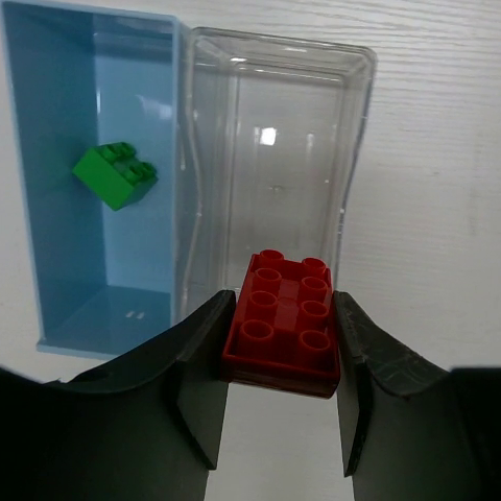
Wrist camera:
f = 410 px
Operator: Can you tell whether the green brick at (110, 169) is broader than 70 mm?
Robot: No.
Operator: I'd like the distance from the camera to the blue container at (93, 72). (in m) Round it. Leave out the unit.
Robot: 0.23
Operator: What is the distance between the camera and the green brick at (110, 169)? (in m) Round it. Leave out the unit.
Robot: 0.22
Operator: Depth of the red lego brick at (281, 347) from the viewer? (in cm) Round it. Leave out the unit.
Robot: 12
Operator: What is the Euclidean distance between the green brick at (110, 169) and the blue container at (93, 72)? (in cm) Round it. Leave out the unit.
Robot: 6
